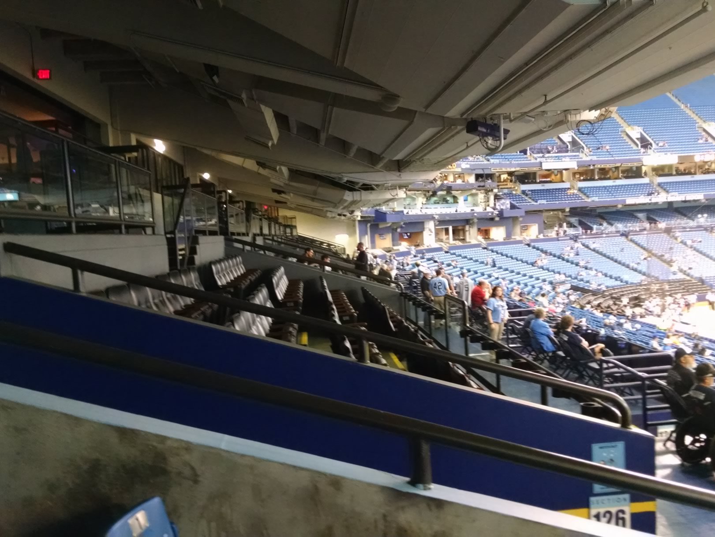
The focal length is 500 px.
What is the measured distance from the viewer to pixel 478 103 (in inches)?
168

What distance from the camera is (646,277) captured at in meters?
25.8

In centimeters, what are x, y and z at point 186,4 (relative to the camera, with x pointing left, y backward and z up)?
(116, -345, 179)

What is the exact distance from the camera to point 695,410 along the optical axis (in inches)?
190

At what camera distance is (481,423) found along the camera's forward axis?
302 centimetres

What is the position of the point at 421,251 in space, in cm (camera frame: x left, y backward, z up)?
(-380, -2944, 100)

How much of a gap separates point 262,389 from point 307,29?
2392mm

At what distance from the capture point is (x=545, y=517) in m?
1.55

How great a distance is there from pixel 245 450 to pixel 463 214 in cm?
3362

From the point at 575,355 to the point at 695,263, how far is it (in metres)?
26.0

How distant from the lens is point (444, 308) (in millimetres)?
6581

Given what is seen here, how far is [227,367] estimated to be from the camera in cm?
274

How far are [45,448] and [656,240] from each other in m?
34.6

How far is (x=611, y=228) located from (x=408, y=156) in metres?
30.8

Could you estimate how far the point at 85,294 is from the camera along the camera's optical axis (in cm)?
249

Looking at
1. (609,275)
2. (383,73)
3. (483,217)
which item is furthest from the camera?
(483,217)

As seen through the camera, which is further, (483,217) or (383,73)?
(483,217)

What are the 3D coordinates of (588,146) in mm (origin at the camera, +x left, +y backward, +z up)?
(-16606, -35760, 8738)

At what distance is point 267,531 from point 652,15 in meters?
3.00

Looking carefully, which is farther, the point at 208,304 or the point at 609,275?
the point at 609,275

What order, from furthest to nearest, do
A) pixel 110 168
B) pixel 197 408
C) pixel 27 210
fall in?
pixel 110 168
pixel 27 210
pixel 197 408

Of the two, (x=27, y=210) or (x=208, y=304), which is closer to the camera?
(x=27, y=210)

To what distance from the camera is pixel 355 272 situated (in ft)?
28.4
